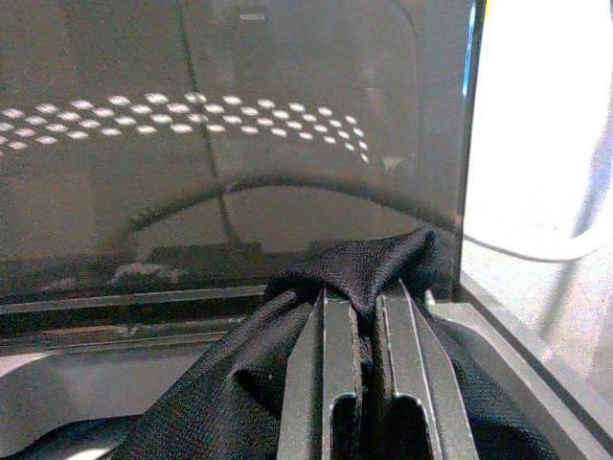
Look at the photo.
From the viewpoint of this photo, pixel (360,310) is 0.085 m away.
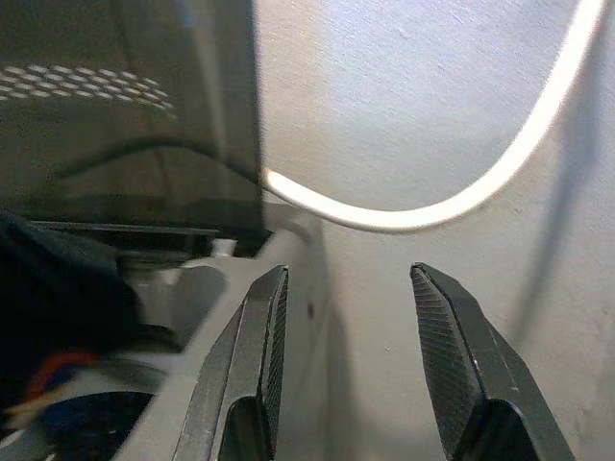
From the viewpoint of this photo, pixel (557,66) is 0.273 m away.
